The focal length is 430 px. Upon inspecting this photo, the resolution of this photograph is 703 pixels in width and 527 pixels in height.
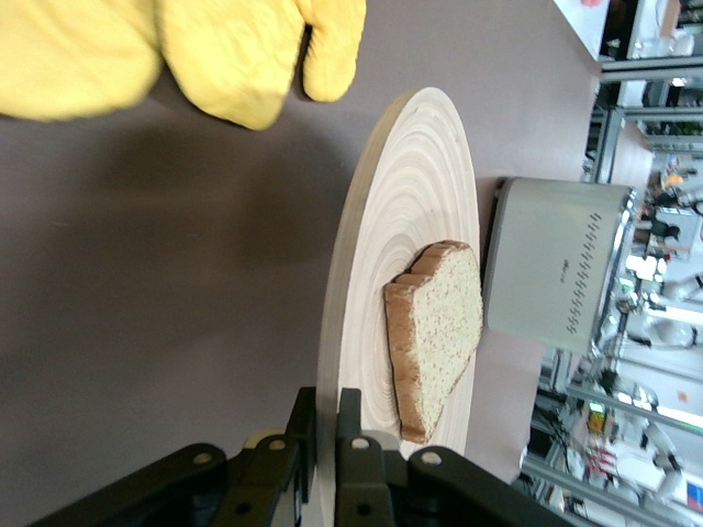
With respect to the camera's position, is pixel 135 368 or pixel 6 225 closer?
pixel 6 225

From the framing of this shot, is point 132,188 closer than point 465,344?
Yes

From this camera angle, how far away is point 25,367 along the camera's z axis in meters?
0.190

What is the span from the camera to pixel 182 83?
0.205 m

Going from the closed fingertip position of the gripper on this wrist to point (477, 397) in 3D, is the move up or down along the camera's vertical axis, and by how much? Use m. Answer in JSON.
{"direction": "down", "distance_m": 0.177}

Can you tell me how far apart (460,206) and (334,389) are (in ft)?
0.656

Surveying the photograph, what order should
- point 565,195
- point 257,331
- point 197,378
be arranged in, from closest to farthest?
point 197,378
point 257,331
point 565,195

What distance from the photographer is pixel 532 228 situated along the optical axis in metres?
0.599

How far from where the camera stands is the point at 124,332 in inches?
8.82

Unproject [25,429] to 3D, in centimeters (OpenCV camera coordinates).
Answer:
(-15.3, 7.5, 19.6)

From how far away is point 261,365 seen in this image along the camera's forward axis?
1.025 ft

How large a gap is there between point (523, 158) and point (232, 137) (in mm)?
597

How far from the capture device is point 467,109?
19.87 inches

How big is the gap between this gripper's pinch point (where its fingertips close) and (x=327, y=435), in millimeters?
22

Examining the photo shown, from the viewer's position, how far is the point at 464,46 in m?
0.468

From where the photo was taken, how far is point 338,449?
118 mm

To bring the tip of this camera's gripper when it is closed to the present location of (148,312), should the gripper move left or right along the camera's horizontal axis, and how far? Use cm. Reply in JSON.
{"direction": "left", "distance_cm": 10.3}

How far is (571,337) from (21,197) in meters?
0.619

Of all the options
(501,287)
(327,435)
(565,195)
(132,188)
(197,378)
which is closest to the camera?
(327,435)

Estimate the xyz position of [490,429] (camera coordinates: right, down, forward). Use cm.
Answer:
(29.0, 34.6, 90.7)

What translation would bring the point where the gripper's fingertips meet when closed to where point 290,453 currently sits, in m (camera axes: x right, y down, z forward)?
(-0.007, -0.012, -0.049)

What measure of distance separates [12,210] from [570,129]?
41.57 inches

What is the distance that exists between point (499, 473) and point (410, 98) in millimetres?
1121

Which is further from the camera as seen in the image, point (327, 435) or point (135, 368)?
point (135, 368)

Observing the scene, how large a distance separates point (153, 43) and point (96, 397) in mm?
177

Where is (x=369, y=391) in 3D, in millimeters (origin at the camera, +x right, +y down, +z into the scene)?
(8, 65, 223)

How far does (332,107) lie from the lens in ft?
1.041
